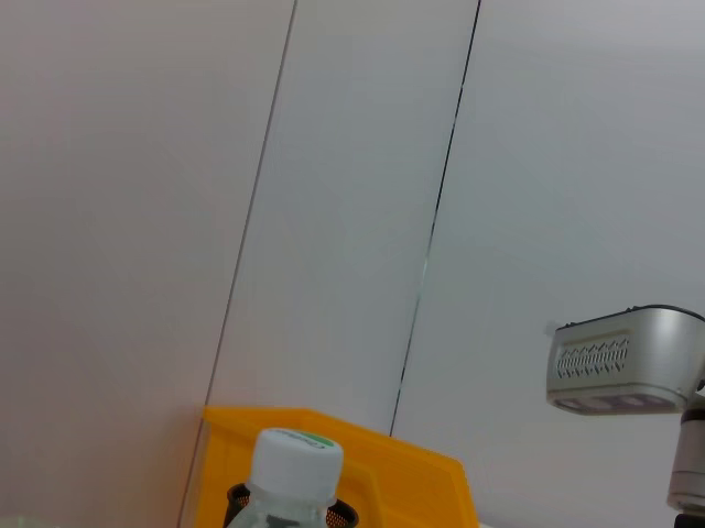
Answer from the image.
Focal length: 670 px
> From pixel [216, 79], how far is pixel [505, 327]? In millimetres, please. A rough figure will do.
534 millimetres.
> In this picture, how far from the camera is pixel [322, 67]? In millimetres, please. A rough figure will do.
684 millimetres.
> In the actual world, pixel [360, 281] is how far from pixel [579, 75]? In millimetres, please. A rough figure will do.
418 millimetres.
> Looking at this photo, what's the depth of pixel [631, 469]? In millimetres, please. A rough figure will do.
814 millimetres.
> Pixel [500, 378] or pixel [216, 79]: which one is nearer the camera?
Pixel [216, 79].
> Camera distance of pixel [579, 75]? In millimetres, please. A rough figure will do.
915 millimetres.
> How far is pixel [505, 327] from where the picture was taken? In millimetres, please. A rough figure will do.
909 millimetres.
